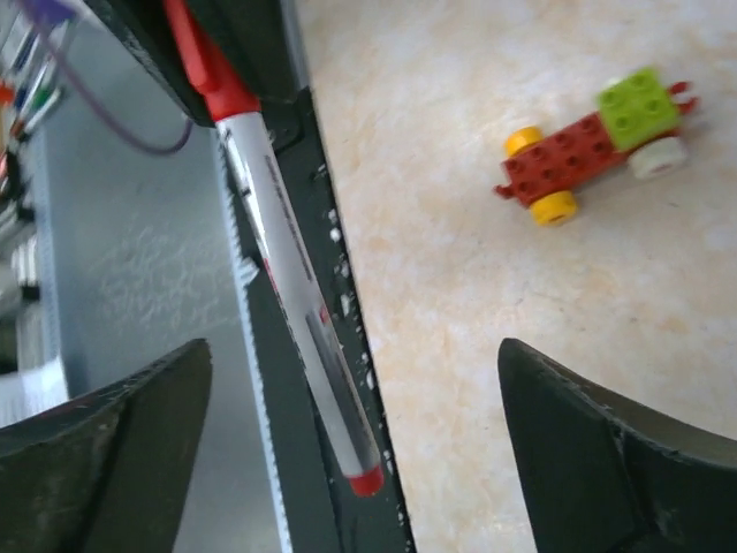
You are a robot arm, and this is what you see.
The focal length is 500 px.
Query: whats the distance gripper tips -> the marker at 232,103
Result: 7.7 centimeters.
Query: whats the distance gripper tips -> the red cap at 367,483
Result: 3.8 centimeters.
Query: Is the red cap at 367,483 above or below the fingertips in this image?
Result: Below.
